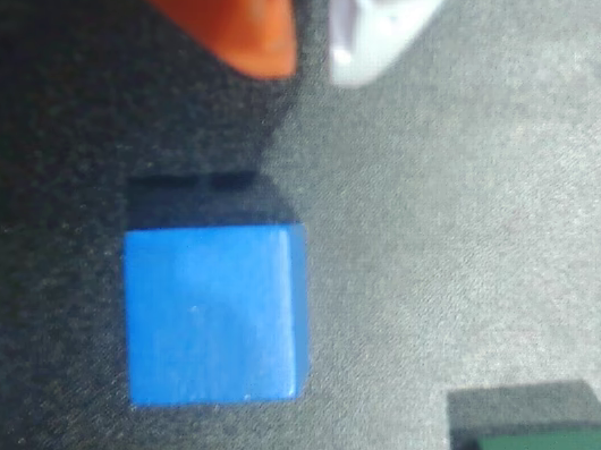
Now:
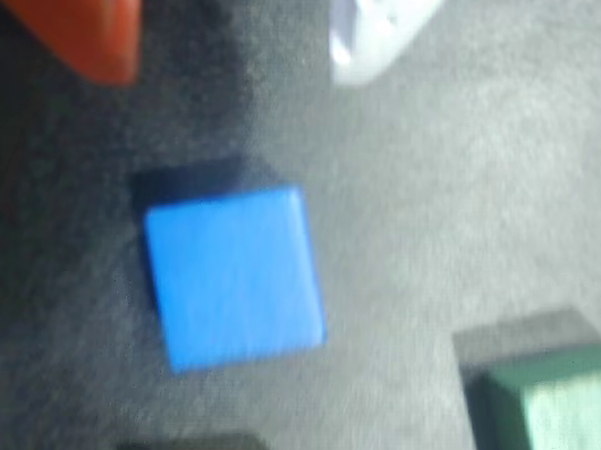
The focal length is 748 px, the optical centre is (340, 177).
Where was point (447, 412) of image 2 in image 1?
out of view
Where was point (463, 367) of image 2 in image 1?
[454, 429]
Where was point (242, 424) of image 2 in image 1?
out of view
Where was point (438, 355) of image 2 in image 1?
[429, 413]
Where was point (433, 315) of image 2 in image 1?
[430, 370]
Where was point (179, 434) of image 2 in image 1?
out of view
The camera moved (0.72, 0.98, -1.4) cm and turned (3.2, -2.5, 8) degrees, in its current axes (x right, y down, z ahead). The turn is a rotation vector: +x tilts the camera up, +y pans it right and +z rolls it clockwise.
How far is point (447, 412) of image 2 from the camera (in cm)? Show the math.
In image 1: out of view, so can't triangulate
Depth by eye ≈ 12.1 cm
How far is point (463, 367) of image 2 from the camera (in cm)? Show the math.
In image 1: (454, 429)
Lens distortion: too large to triangulate
Depth by eye ≈ 12.2 cm
